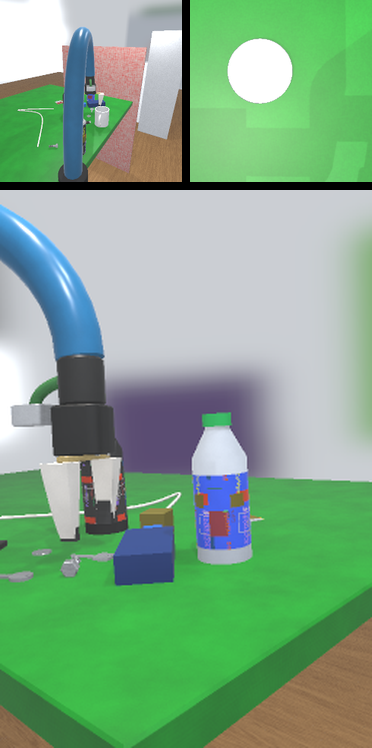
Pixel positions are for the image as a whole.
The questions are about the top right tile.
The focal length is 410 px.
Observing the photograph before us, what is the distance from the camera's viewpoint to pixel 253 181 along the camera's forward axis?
148mm

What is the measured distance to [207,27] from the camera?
149 mm

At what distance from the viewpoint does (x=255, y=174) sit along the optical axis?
0.487 ft

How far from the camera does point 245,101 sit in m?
0.149

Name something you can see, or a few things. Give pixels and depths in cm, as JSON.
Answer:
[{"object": "coin", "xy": [259, 71], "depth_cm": 14.8}]
